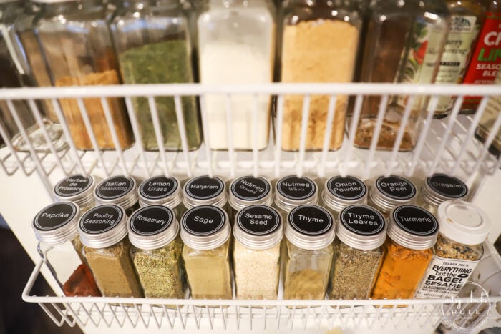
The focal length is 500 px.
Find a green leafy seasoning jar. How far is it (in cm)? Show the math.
Position in the image: (157, 252)
Edges: (148, 206), (166, 297)
Apparent size = √((166 − 148)² + (297 − 206)²) = 93 px
Physical size ≈ 8.4 cm
Distance = focal length × physical size / apparent size = 500 × 8.4 / 93 = 45.2 cm
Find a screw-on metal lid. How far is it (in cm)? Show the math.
Position in the image: (413, 227)
Edges: (389, 217), (436, 237)
Apparent size = √((436 − 389)² + (237 − 217)²) = 51 px
Physical size ≈ 4.4 cm
Distance = focal length × physical size / apparent size = 500 × 4.4 / 51 = 43.1 cm
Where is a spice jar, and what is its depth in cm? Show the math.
Position in the image: (455, 249)
Edges: (436, 297), (472, 204)
Apparent size = √((472 − 436)² + (297 − 204)²) = 100 px
Physical size ≈ 8.8 cm
Distance = focal length × physical size / apparent size = 500 × 8.8 / 100 = 44.0 cm
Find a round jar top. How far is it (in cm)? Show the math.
Position in the image: (463, 222)
Edges: (438, 210), (488, 234)
Apparent size = √((488 − 438)² + (234 − 210)²) = 55 px
Physical size ≈ 4.8 cm
Distance = focal length × physical size / apparent size = 500 × 4.8 / 55 = 43.6 cm
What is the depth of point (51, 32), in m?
0.391
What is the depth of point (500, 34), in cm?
42.5
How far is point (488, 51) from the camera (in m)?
0.436
